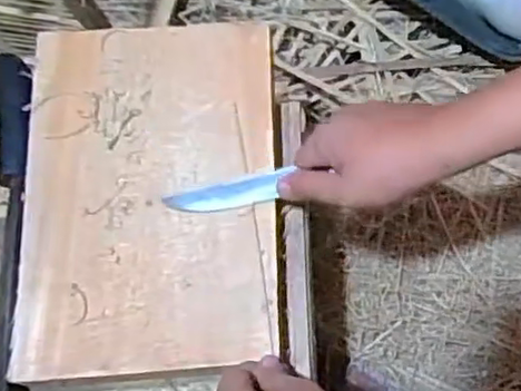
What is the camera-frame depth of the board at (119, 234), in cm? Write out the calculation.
Edges: (144, 28), (144, 377)
True size parallel to the image plane ~ 27.0 cm
Size in pixels = 377 - 28 = 349 px
Focal length ~ 680 px
Distance from the camera = focal length * true size / size in pixels = 680 * 27.0 / 349 = 52.6 cm
